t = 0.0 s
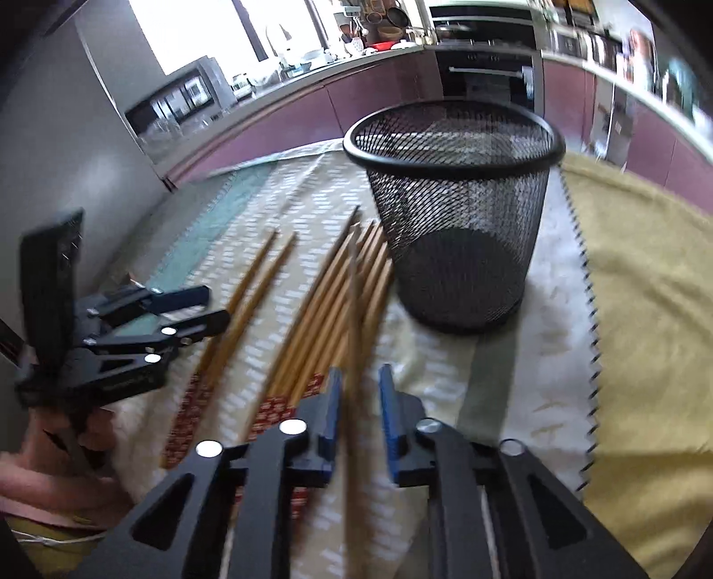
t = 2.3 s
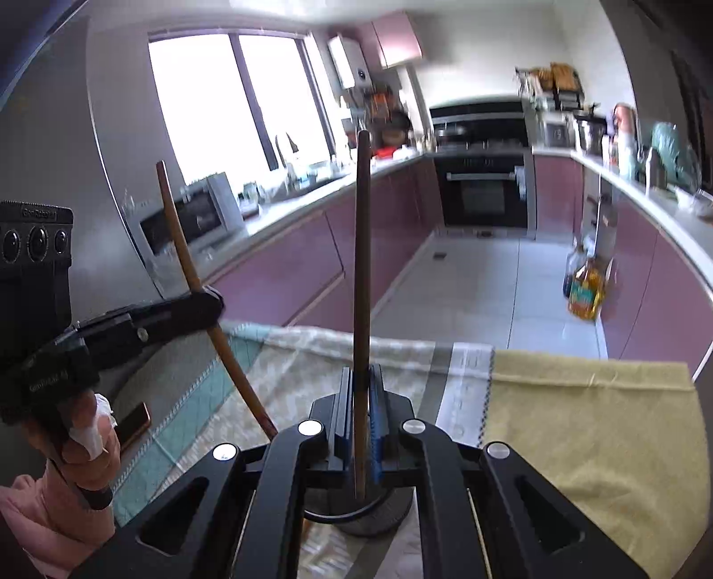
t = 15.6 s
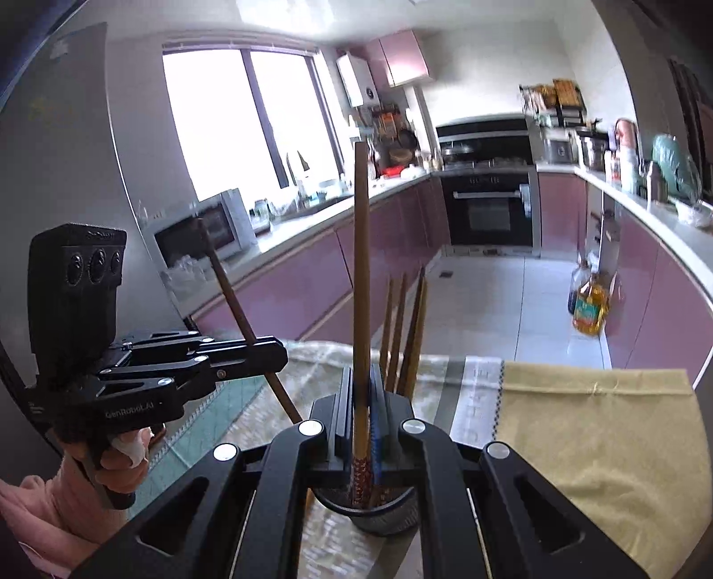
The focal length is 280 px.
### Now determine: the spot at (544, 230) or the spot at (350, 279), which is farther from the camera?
The spot at (544, 230)

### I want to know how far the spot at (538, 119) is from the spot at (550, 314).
68.8 inches

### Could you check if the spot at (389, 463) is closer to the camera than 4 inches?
Yes

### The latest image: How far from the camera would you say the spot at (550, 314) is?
53.7 inches

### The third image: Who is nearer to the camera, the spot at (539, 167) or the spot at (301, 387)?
The spot at (301, 387)

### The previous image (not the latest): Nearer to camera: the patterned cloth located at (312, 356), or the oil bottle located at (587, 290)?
The patterned cloth

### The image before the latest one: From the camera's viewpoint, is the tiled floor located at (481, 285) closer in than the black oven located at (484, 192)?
Yes

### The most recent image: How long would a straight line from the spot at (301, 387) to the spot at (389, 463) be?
13.2 inches

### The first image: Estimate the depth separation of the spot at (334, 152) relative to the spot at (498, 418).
7.0 inches

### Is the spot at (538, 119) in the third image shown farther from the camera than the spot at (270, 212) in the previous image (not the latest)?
Yes

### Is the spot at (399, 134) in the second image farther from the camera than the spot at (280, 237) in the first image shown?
Yes

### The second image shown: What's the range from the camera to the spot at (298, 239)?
39.9 inches

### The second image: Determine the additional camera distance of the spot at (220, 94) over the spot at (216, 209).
11.4 inches

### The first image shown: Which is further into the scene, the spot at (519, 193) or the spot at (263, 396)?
The spot at (263, 396)

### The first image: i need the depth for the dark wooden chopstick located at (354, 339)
5.9 inches

